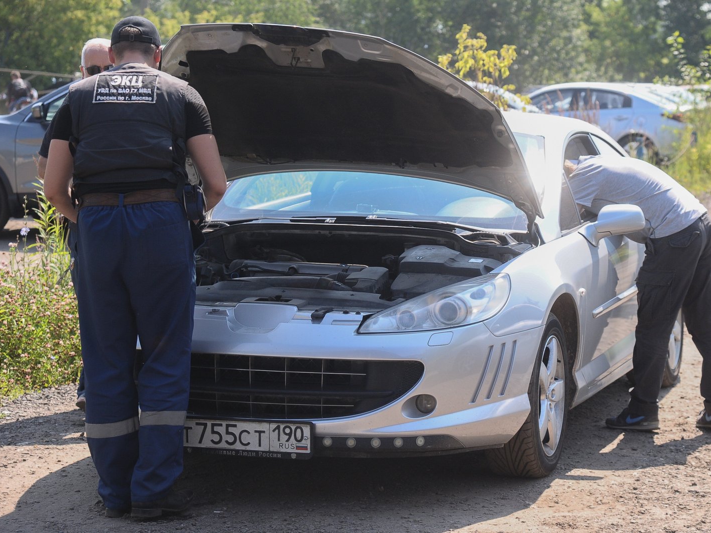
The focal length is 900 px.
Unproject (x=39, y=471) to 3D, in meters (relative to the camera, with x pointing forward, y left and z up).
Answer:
(4.06, 1.43, -0.93)

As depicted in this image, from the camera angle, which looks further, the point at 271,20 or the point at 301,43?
the point at 271,20

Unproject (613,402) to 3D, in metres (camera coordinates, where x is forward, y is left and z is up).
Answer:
(5.47, -1.58, -0.83)

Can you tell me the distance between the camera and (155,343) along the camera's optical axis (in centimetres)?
339

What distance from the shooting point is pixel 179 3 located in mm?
42646

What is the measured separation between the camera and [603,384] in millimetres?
4785

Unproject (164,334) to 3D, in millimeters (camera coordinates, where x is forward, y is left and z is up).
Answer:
(3376, 719, -254)

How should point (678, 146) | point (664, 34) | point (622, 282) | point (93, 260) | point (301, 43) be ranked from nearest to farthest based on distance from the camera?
point (93, 260) < point (301, 43) < point (622, 282) < point (678, 146) < point (664, 34)

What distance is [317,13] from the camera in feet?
131

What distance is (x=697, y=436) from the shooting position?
4.75 meters

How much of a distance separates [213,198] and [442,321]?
3.41ft

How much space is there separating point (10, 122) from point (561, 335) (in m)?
7.80

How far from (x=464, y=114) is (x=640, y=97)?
12.3 metres

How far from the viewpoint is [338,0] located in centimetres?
4004

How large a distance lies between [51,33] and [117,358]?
2465 cm

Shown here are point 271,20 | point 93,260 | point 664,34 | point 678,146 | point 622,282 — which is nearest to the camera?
point 93,260

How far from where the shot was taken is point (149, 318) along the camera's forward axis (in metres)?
3.34

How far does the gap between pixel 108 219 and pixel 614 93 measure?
13814mm

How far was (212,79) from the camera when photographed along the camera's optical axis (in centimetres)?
448

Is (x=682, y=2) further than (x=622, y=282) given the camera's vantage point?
Yes

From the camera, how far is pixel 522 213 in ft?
14.8

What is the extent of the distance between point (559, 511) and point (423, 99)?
2.01 m
